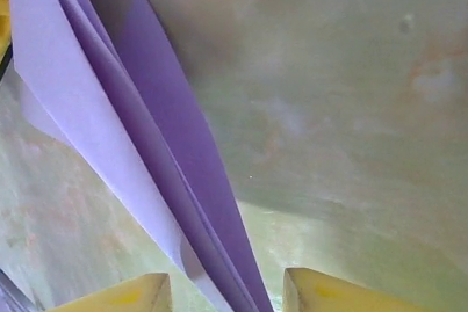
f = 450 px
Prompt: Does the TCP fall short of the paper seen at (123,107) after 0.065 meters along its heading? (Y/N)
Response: N

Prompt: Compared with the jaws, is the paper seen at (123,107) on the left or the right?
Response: Left

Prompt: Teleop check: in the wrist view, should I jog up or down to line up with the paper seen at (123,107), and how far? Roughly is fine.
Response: Up: 0.03 meters

